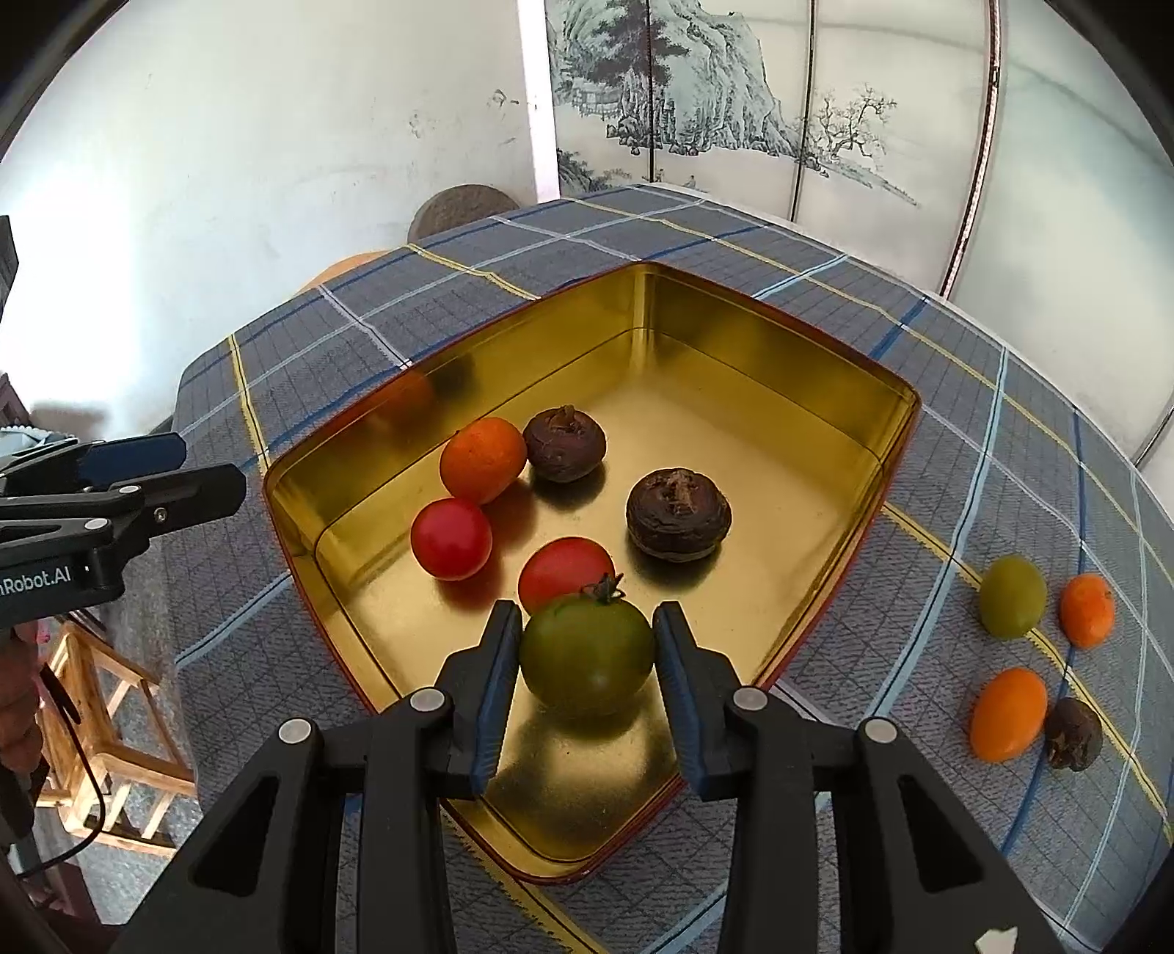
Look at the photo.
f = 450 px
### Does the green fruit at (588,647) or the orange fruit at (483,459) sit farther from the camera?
The orange fruit, I'd say.

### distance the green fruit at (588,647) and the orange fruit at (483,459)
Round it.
The distance is about 9 centimeters.

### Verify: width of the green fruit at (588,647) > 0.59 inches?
yes

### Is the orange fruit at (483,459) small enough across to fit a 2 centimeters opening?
no

